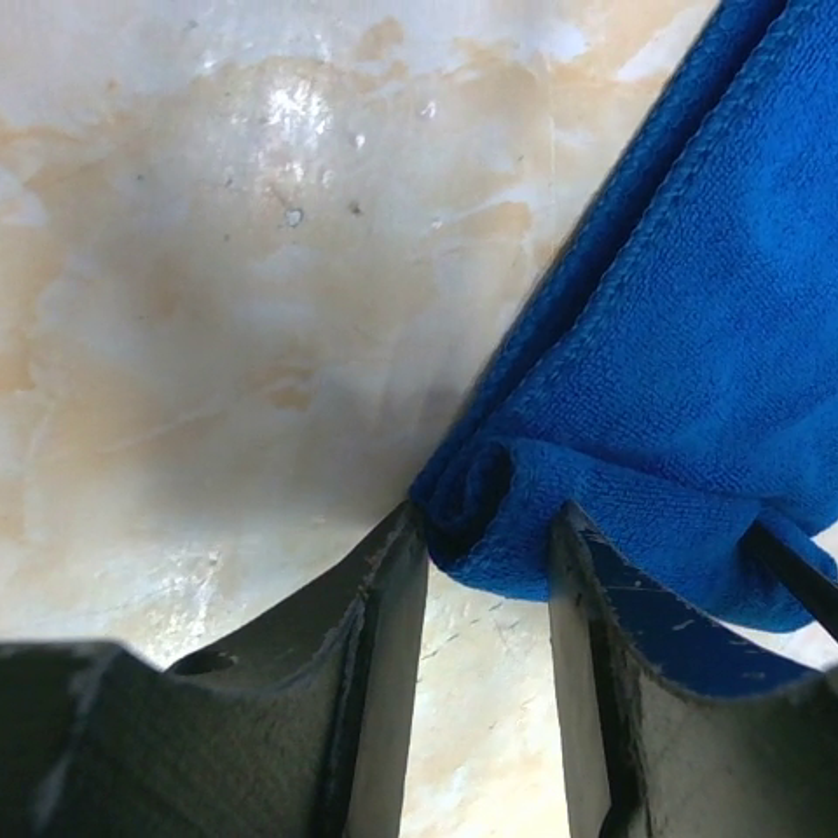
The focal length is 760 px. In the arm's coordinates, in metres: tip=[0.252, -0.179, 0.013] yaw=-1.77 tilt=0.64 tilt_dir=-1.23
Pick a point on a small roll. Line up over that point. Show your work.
Small roll: pixel (514, 515)
Where the gripper would land: (480, 516)
Offset right in the picture ≈ 0.005 m
Offset up in the picture ≈ 0.002 m
Picture right, in the arm's axes = (cos(yaw), sin(yaw)) = (cos(-1.77), sin(-1.77)) = (-0.198, -0.980)
Picture up, in the arm's axes = (-sin(yaw), cos(yaw)) = (0.980, -0.198)
Move = offset right · picture right + offset up · picture up = 0.005 · (-0.198, -0.980) + 0.002 · (0.980, -0.198) = (0.001, -0.005) m
Goal = tip + move = (0.252, -0.179) + (0.001, -0.005) = (0.253, -0.184) m
Distance to move = √(0.001² + (-0.005)²) = 0.005 m
Already lined up (within 0.02 m)? 0.005 < 0.02, so yes
